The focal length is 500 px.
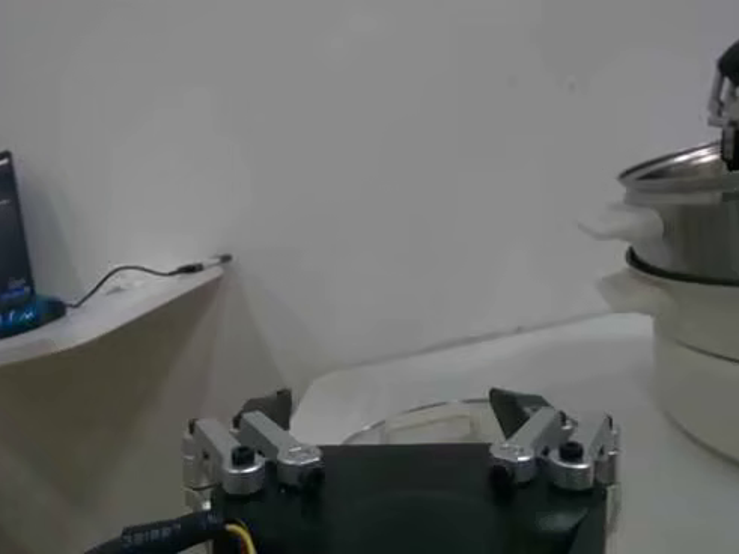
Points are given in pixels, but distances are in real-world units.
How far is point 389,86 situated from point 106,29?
1.407ft

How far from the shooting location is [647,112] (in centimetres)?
65.4

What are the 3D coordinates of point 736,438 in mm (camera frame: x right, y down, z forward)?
(255, 112, 344)

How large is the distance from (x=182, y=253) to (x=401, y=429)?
49.8cm

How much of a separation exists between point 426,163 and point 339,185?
0.425 feet

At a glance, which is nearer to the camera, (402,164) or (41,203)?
(402,164)

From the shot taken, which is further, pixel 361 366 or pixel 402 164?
pixel 361 366

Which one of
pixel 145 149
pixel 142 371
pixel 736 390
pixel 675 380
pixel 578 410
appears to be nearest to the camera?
pixel 736 390

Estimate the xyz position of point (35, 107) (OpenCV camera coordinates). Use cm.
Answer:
(-52.1, -26.4, 76.4)

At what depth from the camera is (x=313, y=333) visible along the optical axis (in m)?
0.78

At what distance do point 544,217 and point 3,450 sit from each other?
3.407 feet

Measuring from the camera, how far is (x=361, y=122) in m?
0.70

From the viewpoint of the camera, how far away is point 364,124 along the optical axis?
27.74 inches

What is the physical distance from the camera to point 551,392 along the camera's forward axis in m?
0.54

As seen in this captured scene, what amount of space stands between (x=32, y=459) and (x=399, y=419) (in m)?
0.82

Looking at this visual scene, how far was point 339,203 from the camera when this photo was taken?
2.405 feet

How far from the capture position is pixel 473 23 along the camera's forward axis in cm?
66.0

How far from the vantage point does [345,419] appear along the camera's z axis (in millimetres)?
597

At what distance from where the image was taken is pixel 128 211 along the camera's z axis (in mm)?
779

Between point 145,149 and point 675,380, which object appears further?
point 145,149

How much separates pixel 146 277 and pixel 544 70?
2.096 feet

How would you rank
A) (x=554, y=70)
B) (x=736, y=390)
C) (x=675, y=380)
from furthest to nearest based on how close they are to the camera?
(x=554, y=70), (x=675, y=380), (x=736, y=390)

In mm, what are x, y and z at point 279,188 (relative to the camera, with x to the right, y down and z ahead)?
(-135, -131, 740)
